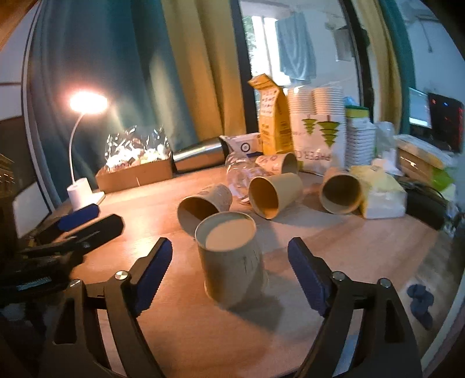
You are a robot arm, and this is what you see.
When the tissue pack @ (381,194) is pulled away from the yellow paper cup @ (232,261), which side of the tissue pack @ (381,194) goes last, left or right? left
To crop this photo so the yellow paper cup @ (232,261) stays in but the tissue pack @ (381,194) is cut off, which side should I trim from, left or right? right
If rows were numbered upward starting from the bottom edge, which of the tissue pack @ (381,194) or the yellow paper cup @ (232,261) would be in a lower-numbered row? the yellow paper cup
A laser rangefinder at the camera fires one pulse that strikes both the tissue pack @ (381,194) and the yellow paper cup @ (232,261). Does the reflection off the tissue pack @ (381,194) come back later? yes
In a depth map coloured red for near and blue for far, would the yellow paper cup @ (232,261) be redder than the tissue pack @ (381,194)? yes
